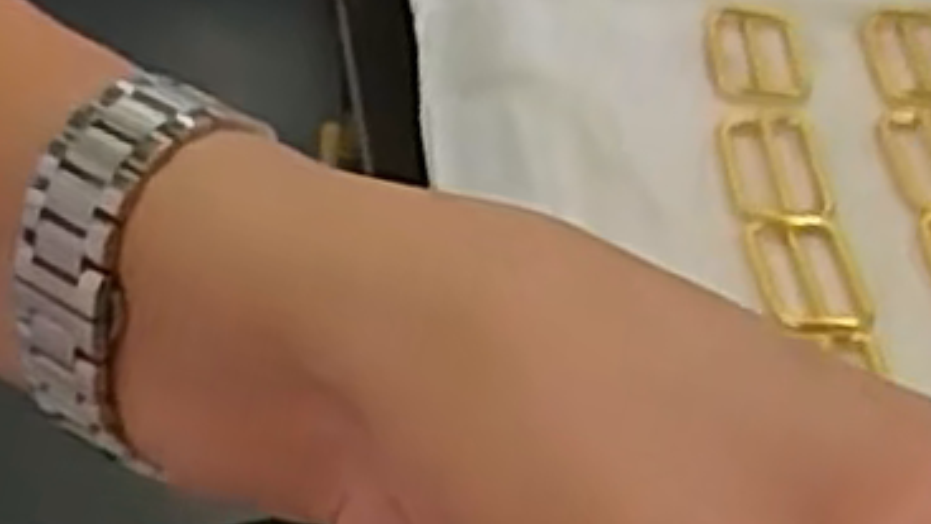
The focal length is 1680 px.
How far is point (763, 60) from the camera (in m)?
0.54
